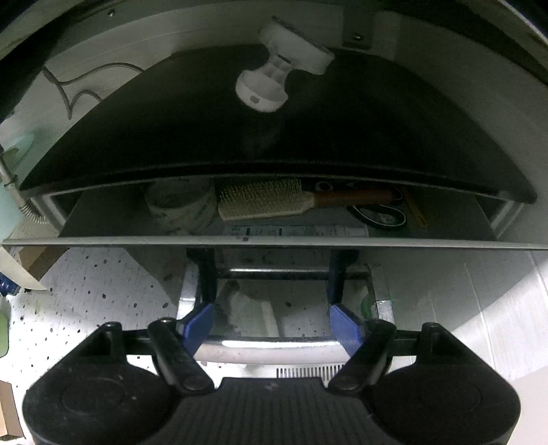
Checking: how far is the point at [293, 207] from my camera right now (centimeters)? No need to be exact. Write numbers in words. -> Twenty-nine centimetres.
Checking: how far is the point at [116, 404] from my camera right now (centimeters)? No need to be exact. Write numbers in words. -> Four centimetres.
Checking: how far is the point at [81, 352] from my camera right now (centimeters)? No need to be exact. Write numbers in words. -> Six centimetres.
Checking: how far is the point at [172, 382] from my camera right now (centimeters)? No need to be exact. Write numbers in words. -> Six centimetres.
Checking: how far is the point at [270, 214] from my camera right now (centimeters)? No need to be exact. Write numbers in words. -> Twenty-nine centimetres.
